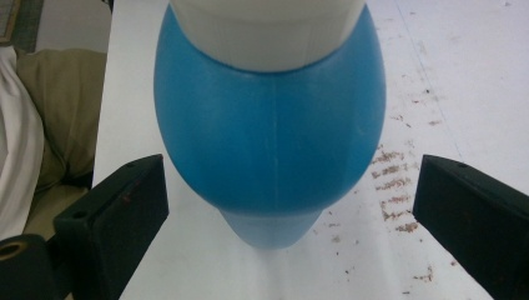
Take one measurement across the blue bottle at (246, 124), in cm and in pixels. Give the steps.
True span ≈ 4.4 cm
Edge pixels: (159, 124), (382, 124)
Apparent span = 382 − 159 = 223 px
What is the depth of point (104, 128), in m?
0.23
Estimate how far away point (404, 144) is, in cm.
22.5
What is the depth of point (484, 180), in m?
0.07
